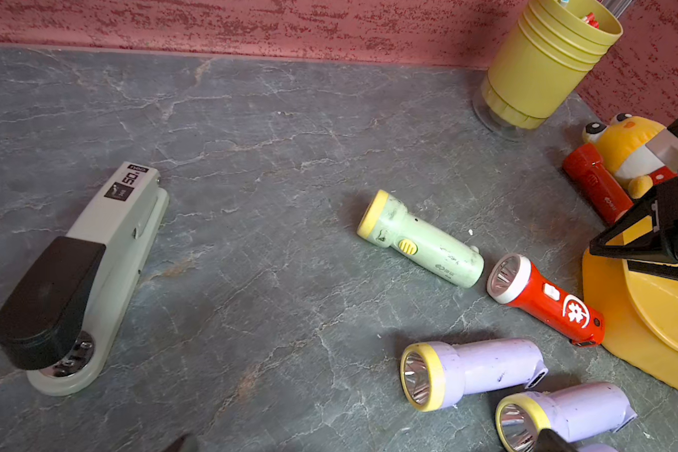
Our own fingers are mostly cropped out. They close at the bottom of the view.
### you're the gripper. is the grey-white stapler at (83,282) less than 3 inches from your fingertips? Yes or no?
no

